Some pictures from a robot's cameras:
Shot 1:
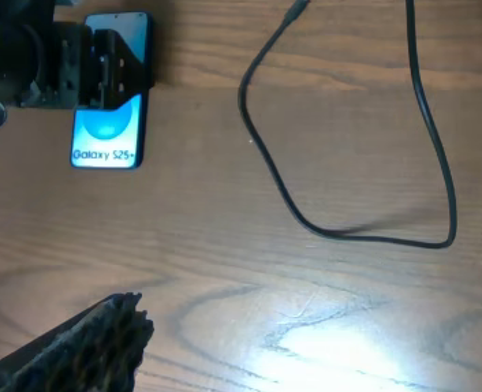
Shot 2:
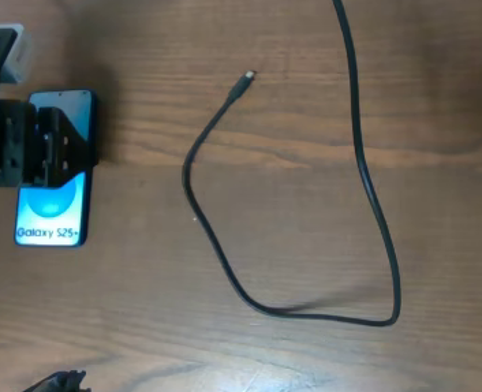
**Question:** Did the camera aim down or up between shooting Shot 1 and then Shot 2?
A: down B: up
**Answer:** B

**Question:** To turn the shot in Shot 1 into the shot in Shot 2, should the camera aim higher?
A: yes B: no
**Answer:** A

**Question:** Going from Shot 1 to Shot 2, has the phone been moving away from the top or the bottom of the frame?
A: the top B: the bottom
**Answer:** A

